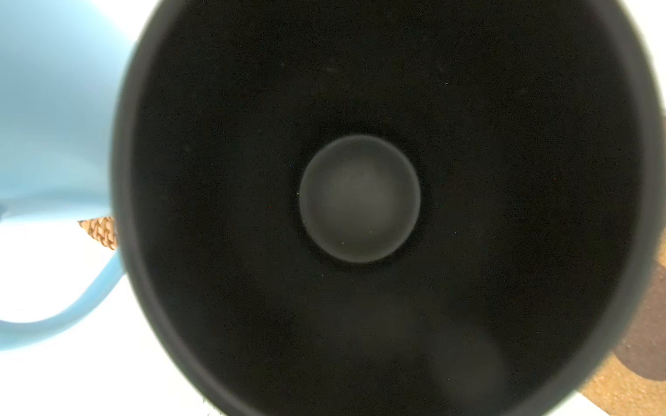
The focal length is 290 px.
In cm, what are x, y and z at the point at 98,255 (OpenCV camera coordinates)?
(-13.8, 2.6, 17.1)

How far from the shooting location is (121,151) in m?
0.055

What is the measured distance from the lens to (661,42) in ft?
0.462

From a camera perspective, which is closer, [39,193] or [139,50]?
[139,50]

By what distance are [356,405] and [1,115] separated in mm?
100

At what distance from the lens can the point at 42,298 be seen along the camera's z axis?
0.571 ft

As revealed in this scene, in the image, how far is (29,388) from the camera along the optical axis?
0.171 metres

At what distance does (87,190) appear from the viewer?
0.098 m

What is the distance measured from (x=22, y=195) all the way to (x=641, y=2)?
25.7 centimetres

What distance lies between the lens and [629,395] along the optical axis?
128 mm

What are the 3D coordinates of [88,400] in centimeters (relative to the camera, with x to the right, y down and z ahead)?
(-14.0, 10.4, 16.6)

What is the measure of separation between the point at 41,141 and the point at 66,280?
5.39 inches

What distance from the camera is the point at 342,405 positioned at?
59 mm

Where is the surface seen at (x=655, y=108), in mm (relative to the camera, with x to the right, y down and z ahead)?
(50, -14, 46)

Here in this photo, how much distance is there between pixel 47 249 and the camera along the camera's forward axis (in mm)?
175

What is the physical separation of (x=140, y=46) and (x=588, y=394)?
0.653 feet

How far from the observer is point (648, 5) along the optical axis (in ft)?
0.469

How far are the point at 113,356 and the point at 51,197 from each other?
0.120 m

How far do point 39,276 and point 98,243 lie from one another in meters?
0.044
